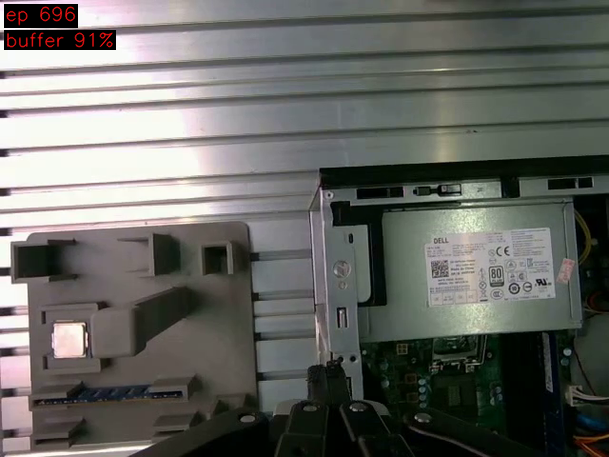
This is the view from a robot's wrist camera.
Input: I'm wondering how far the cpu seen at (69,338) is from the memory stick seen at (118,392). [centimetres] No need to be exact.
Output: 7
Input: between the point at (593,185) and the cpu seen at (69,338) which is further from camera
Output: cpu seen at (69,338)
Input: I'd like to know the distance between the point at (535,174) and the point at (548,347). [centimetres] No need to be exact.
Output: 21
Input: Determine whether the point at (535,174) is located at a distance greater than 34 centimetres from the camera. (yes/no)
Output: no
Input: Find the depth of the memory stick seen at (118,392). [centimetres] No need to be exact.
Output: 35
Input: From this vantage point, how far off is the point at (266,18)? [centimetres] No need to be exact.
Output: 39
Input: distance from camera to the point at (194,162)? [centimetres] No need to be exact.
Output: 38
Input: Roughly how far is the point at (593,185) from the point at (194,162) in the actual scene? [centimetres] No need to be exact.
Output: 33
